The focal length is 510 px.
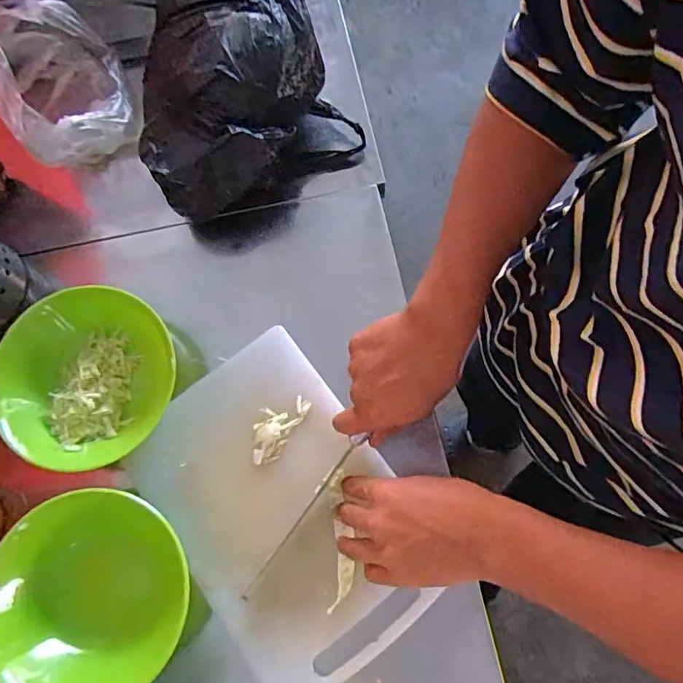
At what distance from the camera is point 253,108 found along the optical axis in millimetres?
512

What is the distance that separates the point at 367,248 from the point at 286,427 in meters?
0.240

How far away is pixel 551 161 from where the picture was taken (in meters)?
0.395

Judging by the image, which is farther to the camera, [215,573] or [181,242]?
[181,242]

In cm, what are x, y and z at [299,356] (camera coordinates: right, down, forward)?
(-4.3, 1.5, 53.4)

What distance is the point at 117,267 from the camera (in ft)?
1.811

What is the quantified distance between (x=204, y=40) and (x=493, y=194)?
323 millimetres

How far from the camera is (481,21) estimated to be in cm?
151.7

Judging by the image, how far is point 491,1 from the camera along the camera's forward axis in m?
1.534

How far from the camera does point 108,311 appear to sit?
0.532 m

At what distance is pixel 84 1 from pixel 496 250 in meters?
0.519

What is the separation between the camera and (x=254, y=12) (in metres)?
0.507

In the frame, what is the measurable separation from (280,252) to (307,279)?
47 mm

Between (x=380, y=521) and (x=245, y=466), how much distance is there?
0.167 metres

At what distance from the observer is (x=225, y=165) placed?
0.497 m

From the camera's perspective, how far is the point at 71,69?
564 mm

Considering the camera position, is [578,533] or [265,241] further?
[265,241]

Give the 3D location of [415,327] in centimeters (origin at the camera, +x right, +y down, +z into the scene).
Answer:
(6.0, -1.1, 41.6)

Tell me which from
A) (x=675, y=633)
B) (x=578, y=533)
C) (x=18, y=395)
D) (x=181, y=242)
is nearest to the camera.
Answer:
(x=675, y=633)

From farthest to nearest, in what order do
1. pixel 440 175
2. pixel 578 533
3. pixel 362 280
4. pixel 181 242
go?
pixel 440 175 > pixel 362 280 > pixel 181 242 > pixel 578 533

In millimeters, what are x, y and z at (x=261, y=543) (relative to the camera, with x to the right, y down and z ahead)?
(-75, 191, 492)

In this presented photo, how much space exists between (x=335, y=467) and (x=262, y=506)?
0.264 ft

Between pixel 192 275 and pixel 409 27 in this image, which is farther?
pixel 409 27
